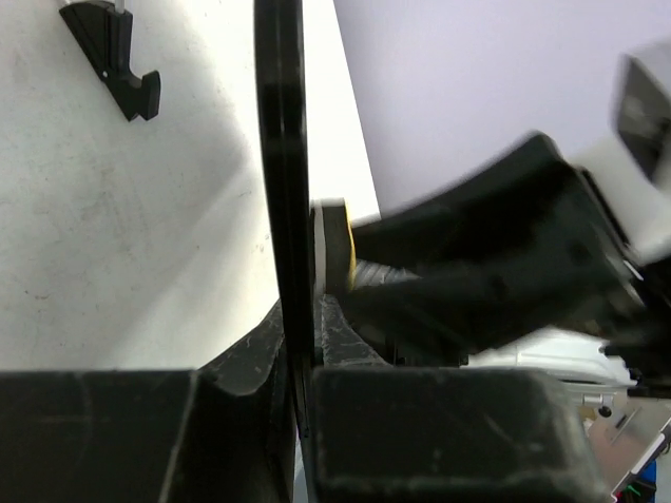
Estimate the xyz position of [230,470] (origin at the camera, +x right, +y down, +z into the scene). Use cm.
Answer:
(-1.4, 2.9, 5.4)

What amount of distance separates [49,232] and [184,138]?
0.13 m

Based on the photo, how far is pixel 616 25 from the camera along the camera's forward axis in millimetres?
559

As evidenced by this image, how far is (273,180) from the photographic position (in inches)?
2.51

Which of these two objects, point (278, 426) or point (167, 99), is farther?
point (167, 99)

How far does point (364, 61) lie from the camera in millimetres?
685

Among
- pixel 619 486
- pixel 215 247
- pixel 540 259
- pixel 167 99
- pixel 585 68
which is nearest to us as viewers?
pixel 540 259

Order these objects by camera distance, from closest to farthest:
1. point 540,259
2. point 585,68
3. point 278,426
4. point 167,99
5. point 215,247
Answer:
point 278,426 < point 540,259 < point 167,99 < point 215,247 < point 585,68

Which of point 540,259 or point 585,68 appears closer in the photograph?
point 540,259

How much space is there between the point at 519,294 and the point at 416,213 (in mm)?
63

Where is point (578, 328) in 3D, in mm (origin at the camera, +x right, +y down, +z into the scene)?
(130, 41, 222)

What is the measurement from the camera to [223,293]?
0.35 meters

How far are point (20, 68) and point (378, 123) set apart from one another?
1.868 ft

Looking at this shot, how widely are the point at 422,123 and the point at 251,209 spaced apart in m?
0.41

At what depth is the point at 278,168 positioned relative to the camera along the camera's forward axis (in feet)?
0.20

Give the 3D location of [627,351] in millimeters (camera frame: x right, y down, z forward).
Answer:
(185, 64, 263)

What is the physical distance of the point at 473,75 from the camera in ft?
2.10

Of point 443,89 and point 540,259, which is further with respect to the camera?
point 443,89

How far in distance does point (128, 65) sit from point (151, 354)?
19.1 centimetres

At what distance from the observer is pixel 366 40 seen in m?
0.67

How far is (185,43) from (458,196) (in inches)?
10.38

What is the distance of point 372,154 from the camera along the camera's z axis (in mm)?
746

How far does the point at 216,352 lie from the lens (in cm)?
34.1
